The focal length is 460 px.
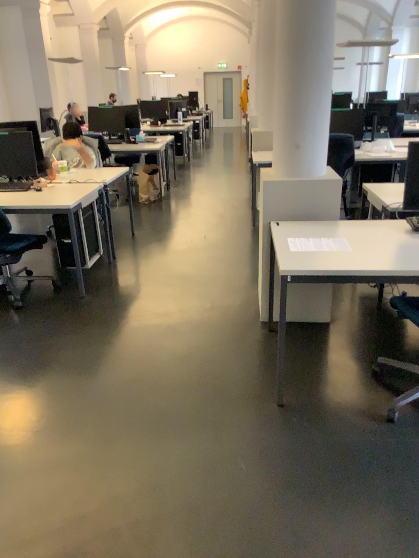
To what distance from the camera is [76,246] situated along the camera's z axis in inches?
144

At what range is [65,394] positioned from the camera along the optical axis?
2443 mm

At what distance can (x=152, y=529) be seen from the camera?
5.47 feet

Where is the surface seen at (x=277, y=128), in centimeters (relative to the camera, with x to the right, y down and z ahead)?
(42, -88, 280)

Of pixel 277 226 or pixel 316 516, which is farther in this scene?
pixel 277 226

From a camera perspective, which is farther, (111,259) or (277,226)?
(111,259)

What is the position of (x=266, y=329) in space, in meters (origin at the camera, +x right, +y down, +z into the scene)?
(0.37, 0.36, 2.98)

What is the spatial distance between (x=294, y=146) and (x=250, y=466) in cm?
184

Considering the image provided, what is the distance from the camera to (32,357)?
9.20ft

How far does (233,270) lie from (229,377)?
63.9 inches

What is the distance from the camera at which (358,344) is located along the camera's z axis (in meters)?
2.82

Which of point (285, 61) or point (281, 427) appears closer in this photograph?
point (281, 427)

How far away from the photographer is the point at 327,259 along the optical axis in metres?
2.16

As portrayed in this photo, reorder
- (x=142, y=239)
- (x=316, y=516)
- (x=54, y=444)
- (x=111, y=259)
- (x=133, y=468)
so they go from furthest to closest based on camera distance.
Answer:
1. (x=142, y=239)
2. (x=111, y=259)
3. (x=54, y=444)
4. (x=133, y=468)
5. (x=316, y=516)

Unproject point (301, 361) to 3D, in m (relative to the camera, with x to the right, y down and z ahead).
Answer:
(0.54, 0.52, 2.67)

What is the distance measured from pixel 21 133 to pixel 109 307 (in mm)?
1761

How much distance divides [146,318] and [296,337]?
3.46ft

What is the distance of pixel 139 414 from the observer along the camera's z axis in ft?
7.46

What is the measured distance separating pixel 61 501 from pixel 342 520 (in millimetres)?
1067

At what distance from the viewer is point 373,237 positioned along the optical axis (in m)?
2.44

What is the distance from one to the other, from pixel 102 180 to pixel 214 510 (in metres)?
3.23

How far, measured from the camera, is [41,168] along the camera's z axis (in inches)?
166

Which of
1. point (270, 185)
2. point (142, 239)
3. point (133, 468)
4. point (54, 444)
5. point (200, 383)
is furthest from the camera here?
point (142, 239)
